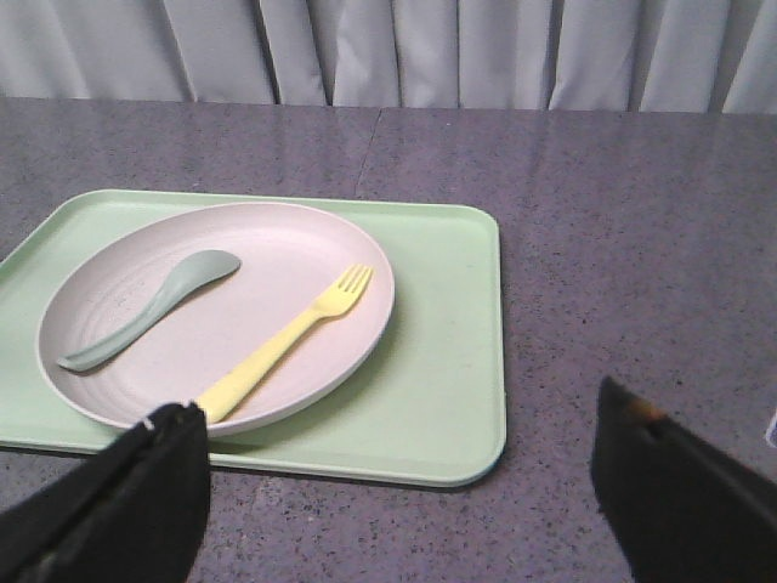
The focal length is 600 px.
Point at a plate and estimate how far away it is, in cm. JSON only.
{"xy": [293, 248], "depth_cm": 47.1}
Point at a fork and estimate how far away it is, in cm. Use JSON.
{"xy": [341, 296], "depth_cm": 42.2}
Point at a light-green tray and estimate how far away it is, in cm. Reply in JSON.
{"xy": [417, 418], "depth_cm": 34.7}
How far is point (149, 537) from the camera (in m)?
0.09
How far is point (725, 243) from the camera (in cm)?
48.0
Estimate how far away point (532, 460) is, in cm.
32.6
